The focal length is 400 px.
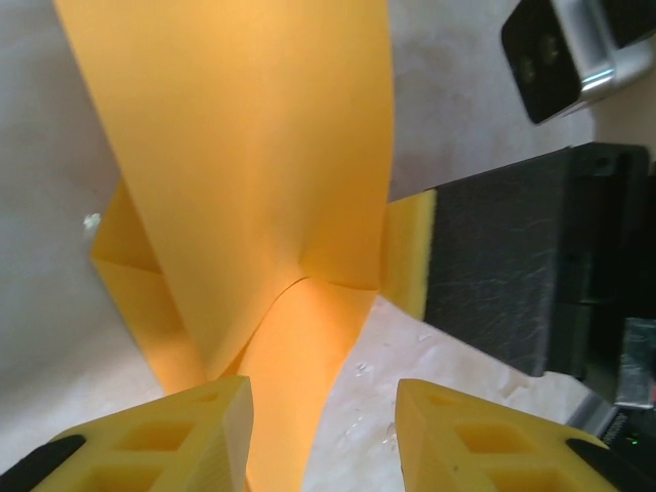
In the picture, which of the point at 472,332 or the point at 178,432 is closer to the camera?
the point at 178,432

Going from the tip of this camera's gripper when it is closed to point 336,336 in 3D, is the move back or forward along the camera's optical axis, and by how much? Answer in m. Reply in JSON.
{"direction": "forward", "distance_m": 0.055}

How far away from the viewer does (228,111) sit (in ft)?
0.408

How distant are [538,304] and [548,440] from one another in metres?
0.041

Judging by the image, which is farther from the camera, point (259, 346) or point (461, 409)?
point (259, 346)

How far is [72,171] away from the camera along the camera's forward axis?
104mm

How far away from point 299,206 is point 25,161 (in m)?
0.077

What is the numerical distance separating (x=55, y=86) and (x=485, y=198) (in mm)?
112

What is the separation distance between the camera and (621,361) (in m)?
0.094

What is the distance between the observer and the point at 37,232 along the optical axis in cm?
10.1

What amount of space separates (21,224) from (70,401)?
0.048 metres

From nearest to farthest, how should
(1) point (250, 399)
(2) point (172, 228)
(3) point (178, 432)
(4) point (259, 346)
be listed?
(3) point (178, 432)
(1) point (250, 399)
(2) point (172, 228)
(4) point (259, 346)

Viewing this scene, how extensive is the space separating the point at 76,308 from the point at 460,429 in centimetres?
9.9

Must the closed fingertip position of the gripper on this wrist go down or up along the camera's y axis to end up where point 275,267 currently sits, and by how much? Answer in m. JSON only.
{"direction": "up", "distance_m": 0.028}

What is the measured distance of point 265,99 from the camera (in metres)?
0.130

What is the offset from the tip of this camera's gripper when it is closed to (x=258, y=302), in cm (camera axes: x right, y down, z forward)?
(-2.2, -1.6, 4.1)

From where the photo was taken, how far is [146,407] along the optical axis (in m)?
0.074

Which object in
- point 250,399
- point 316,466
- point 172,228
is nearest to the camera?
point 250,399

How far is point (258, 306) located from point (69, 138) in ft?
0.238

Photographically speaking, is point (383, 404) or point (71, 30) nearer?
point (71, 30)

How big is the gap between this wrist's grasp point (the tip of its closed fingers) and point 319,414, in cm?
7.0

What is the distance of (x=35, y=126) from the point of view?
99mm

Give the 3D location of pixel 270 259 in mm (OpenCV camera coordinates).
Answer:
(-17, 3, 135)

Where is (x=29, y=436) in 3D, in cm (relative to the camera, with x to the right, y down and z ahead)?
(-7.5, 4.8, 10.3)

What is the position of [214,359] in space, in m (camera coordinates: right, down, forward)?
(-0.034, 0.035, 0.127)

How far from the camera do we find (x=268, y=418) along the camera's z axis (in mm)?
142

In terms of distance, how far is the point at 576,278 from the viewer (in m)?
0.100
